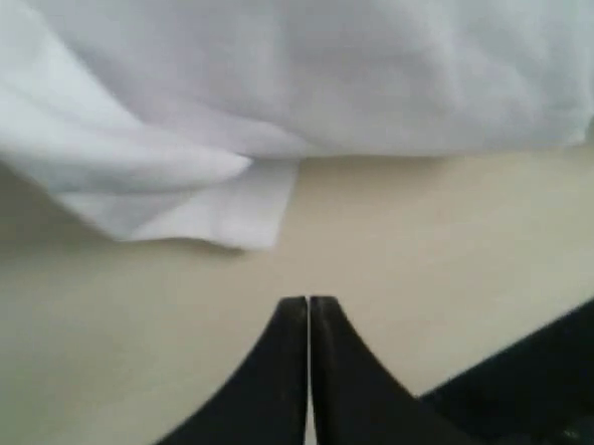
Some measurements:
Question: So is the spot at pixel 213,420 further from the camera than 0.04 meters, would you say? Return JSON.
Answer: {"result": true}

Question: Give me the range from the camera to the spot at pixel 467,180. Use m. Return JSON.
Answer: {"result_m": 0.180}

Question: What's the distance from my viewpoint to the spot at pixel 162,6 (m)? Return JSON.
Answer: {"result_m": 0.137}

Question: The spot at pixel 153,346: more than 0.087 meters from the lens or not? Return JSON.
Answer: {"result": true}

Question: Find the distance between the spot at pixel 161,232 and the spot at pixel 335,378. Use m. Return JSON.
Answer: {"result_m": 0.099}

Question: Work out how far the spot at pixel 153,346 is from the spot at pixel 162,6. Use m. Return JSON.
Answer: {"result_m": 0.121}

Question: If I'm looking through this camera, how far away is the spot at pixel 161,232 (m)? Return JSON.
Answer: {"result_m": 0.164}

